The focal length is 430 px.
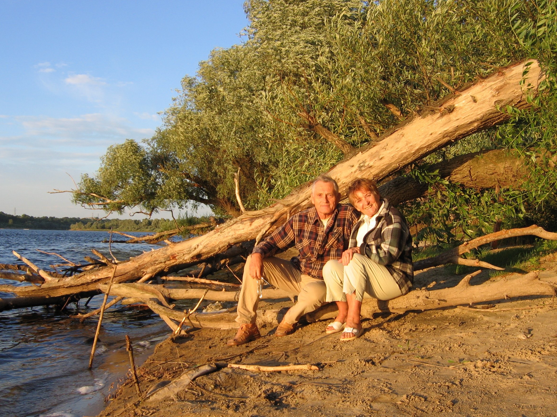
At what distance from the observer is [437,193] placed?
7.47 metres

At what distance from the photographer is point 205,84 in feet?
58.4

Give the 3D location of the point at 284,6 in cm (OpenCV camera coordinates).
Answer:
(20, -623, 1328)

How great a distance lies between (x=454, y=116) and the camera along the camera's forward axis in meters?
6.16

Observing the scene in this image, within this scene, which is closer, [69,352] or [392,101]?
[69,352]

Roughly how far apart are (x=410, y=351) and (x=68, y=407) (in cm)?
360

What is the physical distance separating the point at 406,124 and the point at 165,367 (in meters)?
4.77

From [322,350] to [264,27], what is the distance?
438 inches

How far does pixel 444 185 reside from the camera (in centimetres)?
725

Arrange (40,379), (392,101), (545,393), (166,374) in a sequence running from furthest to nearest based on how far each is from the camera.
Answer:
(392,101), (40,379), (166,374), (545,393)

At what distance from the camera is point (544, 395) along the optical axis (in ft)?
9.40

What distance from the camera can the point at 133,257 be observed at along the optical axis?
897 cm

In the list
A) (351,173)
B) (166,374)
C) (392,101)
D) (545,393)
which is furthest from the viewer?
(392,101)

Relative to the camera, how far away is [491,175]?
689 centimetres

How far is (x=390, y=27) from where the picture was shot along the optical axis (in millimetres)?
7348

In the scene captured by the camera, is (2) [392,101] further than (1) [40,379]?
Yes

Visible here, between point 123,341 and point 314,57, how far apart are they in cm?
807

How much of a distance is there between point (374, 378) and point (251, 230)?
179 inches

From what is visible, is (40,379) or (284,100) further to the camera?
(284,100)

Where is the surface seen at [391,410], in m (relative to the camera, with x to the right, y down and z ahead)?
(0.77, 1.37, 2.91)

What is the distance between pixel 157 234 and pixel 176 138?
17.2 feet

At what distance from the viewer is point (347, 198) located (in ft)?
23.2

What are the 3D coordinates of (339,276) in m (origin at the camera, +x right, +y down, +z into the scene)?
(0.68, 0.75, 4.76)
